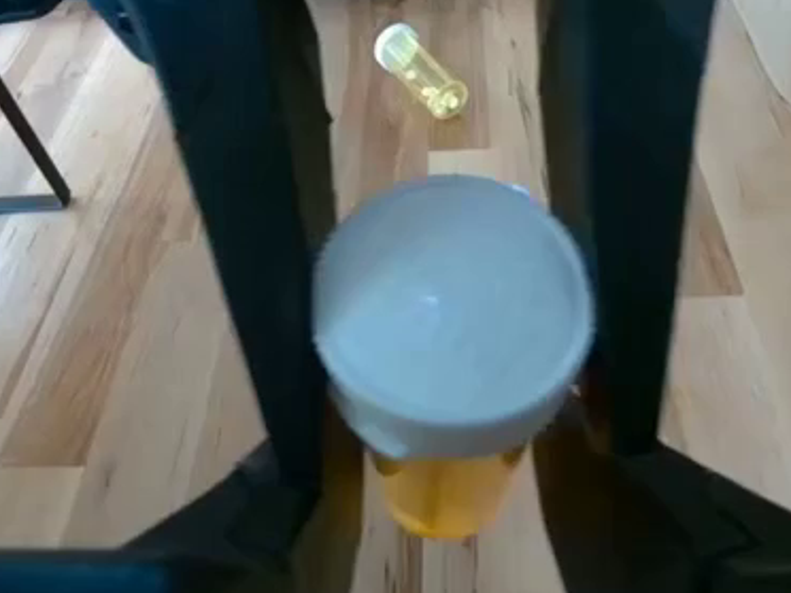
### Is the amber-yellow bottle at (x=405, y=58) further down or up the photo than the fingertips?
The amber-yellow bottle at (x=405, y=58) is further up in the photo.

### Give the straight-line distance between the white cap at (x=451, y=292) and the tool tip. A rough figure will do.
About 5 centimeters straight-line.

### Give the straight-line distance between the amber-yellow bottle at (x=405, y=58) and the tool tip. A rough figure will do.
About 32 centimeters straight-line.

